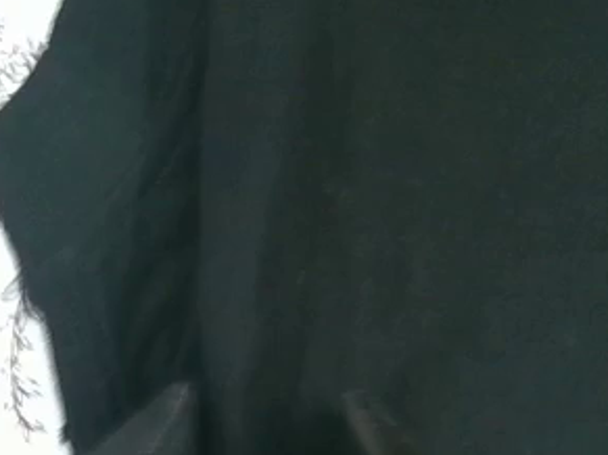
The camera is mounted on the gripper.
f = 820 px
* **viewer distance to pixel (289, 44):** 171 millimeters
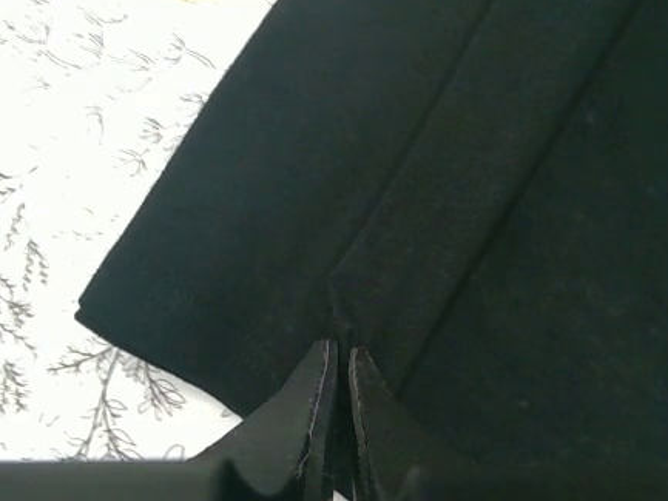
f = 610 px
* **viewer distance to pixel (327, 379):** 115 millimeters
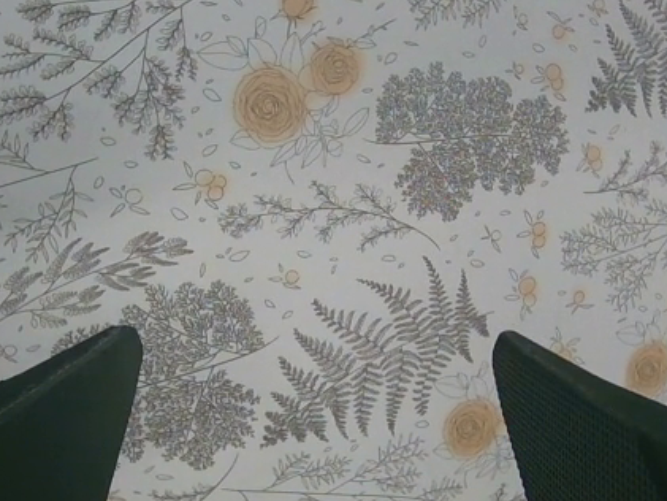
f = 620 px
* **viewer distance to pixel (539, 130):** 385 millimeters
